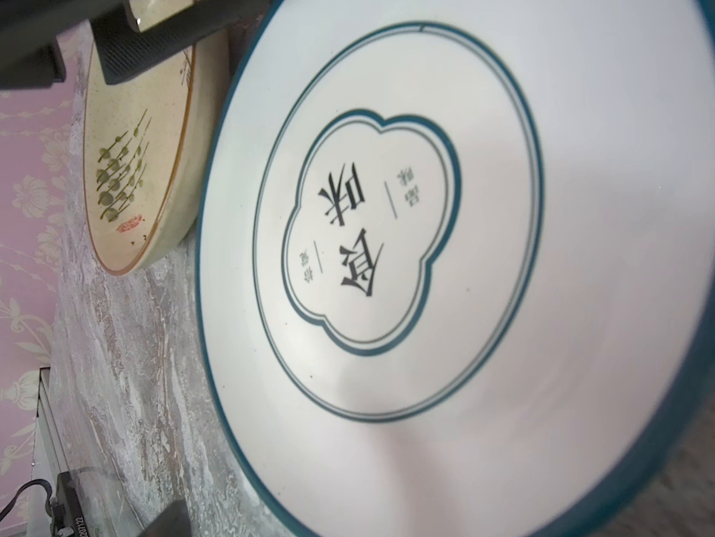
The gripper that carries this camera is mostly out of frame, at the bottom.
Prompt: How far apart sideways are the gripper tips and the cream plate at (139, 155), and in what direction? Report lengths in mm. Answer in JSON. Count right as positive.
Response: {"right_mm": -135}

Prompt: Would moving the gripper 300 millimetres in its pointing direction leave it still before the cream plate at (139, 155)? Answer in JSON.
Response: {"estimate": false}

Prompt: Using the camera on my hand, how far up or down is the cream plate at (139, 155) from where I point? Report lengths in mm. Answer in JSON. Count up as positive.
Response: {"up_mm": 59}

